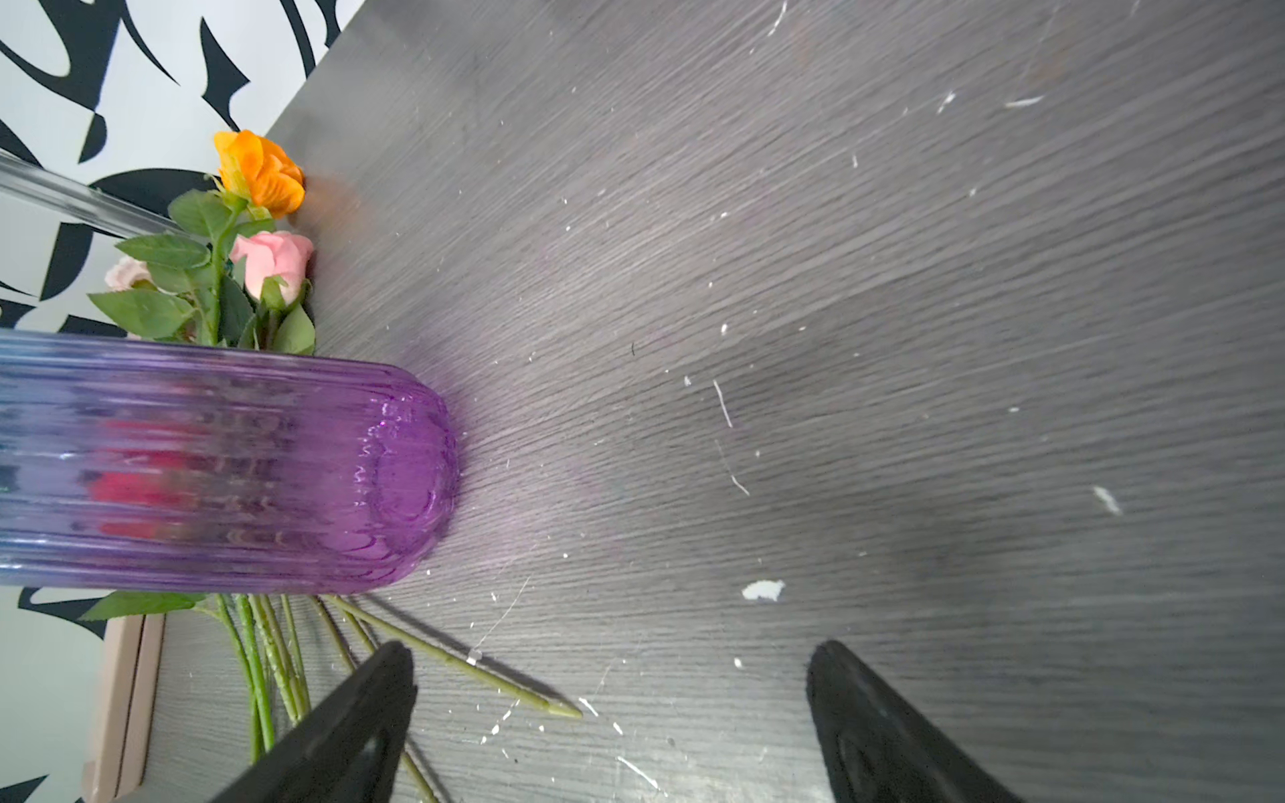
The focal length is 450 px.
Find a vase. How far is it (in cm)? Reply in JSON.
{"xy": [198, 470], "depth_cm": 16.1}
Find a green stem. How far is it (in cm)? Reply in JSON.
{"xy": [555, 706], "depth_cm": 17.2}
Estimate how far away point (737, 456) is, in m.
0.148
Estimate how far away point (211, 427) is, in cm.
16.4
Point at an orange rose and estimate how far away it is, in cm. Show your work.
Position in the image: (261, 174)
Edge pixels: (242, 197), (273, 143)
Size in the image = √((273 − 242)² + (197 − 143)²) = 62 px
Actual size ≈ 5.4 cm
Depth = focal length × actual size ÷ size in the image = 450 × 5.4 ÷ 62 = 39.2 cm
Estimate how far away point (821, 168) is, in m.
0.148
